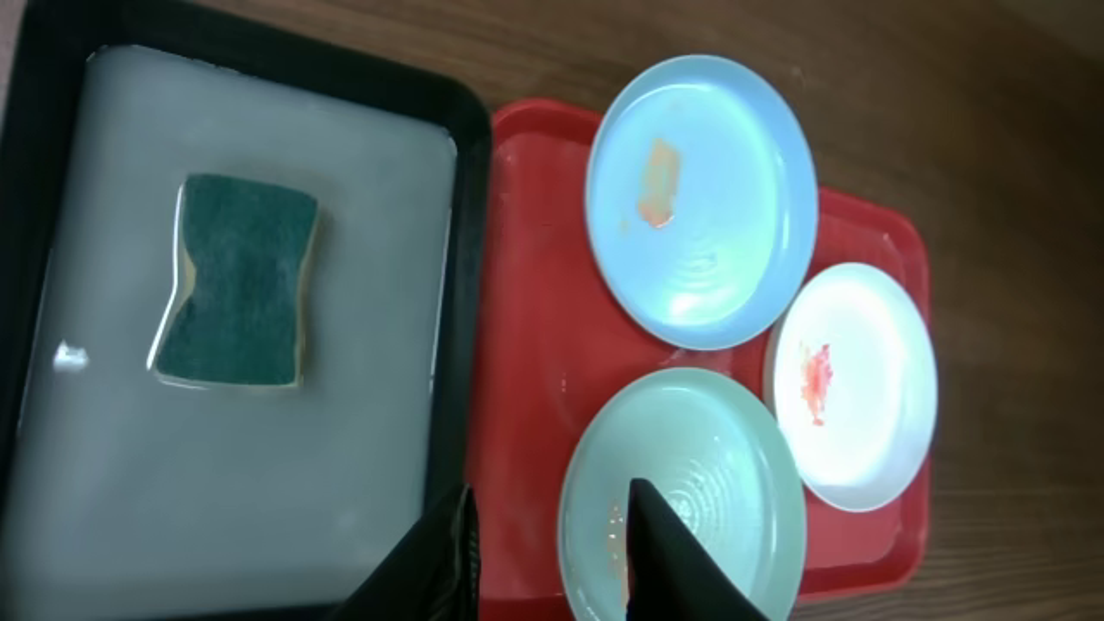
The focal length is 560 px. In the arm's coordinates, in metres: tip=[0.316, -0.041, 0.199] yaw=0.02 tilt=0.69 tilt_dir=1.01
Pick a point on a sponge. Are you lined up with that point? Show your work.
Sponge: pixel (228, 342)
Where the gripper would land if it went straight down: (377, 416)
Gap right in the picture ≈ -0.066 m
Gap up in the picture ≈ 0.034 m
Picture right, in the arm's axes = (cos(yaw), sin(yaw)) = (cos(0.02), sin(0.02)) = (1.000, 0.020)
Picture up, in the arm's axes = (-sin(yaw), cos(yaw)) = (-0.020, 1.000)
Move = gap right * picture right + gap up * picture up = -0.066 * (1.000, 0.020) + 0.034 * (-0.020, 1.000) = (-0.067, 0.033) m
Goal = tip + move = (0.316, -0.041) + (-0.067, 0.033) = (0.249, -0.008) m
Length of the move = sqrt((-0.067)^2 + 0.033^2) = 0.075 m
Lined up (within 0.02 m)? 0.075 >= 0.02, so no
